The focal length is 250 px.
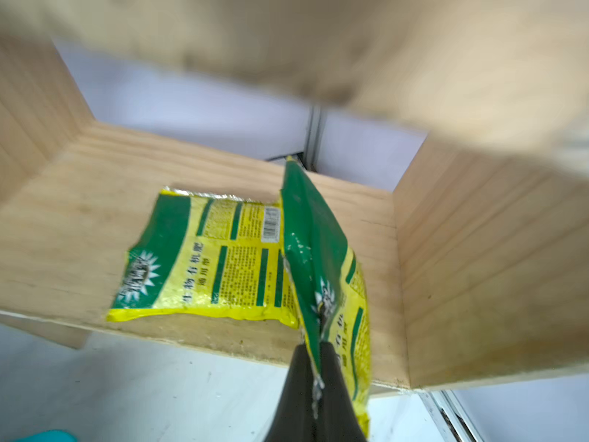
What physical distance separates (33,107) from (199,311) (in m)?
0.235

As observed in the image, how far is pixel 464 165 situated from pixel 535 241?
0.074m

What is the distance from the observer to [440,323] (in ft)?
0.527

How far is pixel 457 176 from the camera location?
0.544 feet

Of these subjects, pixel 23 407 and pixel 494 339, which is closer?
pixel 494 339

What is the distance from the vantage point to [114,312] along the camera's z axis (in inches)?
7.61

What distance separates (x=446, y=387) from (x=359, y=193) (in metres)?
0.199

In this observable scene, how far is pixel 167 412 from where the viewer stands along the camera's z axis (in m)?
0.346

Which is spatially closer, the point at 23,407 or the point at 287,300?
the point at 287,300

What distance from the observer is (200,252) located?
0.698 ft

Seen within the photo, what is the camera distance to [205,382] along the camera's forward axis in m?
0.367

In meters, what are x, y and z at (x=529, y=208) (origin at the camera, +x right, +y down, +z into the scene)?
(0.108, -0.005, 0.106)

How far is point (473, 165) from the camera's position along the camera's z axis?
151mm

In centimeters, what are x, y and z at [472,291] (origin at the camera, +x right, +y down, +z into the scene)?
(10.2, 3.8, 13.5)

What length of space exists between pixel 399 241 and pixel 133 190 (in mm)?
282

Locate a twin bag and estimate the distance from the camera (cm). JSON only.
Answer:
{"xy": [200, 259], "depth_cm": 20.9}

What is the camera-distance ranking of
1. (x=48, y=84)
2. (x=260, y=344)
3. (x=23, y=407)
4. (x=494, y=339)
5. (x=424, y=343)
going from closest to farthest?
(x=494, y=339) < (x=424, y=343) < (x=260, y=344) < (x=48, y=84) < (x=23, y=407)

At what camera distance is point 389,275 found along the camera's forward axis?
24.1 cm
